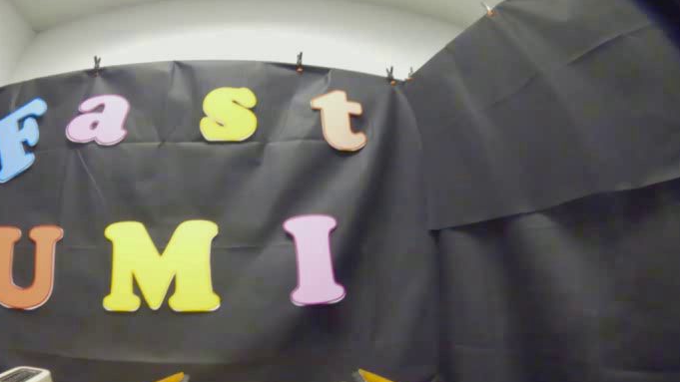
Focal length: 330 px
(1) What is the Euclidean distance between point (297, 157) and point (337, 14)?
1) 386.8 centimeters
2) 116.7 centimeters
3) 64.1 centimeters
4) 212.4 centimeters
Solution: 2
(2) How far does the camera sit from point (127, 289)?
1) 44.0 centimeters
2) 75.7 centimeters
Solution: 2
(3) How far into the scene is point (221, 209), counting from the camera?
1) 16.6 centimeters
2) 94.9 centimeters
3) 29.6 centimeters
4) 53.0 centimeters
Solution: 2
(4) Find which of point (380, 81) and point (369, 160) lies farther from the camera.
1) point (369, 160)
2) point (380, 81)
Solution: 2
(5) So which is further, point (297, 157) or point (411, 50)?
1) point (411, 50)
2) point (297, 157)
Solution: 1
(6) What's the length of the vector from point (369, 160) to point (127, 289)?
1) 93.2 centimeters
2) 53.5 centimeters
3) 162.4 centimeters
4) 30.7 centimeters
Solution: 1
